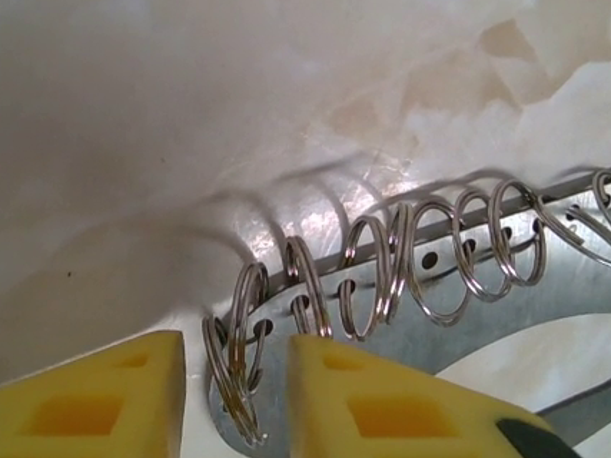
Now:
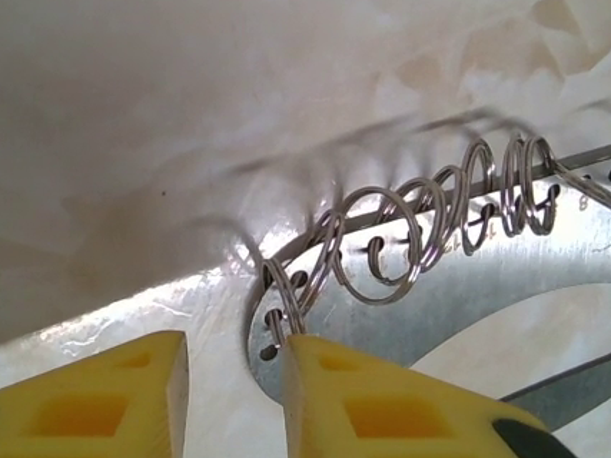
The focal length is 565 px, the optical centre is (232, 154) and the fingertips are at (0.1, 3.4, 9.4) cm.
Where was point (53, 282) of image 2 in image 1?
out of view
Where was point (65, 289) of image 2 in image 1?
out of view
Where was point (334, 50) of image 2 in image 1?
[251, 104]
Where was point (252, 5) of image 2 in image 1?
[151, 63]
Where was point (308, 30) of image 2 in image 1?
[219, 85]
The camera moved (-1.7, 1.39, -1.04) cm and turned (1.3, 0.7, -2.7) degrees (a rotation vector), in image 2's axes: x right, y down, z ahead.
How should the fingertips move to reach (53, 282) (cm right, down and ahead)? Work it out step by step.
Same point in image 1: out of view, so can't triangulate
Depth ≈ 10.2 cm
Right of the camera = (x - centre x) * depth / focal length = (53 - 232) * 10.2 / 565 = -3.2 cm
Down from the camera = (y - centre y) * depth / focal length = (282 - 154) * 10.2 / 565 = 2.3 cm
From the fingertips = (right, down, depth) - fingertips = (-3.2, 2.3, 10.2) - (0.1, 3.4, 9.4) = (-3.3, -1.1, 0.8) cm
Between the fingers? maybe
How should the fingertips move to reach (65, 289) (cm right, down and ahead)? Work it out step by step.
Same point in image 1: out of view, so can't triangulate
Depth ≈ 10.3 cm
Right of the camera = (x - centre x) * depth / focal length = (65 - 232) * 10.3 / 565 = -3.0 cm
Down from the camera = (y - centre y) * depth / focal length = (289 - 154) * 10.3 / 565 = 2.5 cm
From the fingertips = (right, down, depth) - fingertips = (-3.0, 2.5, 10.3) - (0.1, 3.4, 9.4) = (-3.1, -0.9, 0.9) cm
Between the fingers? maybe
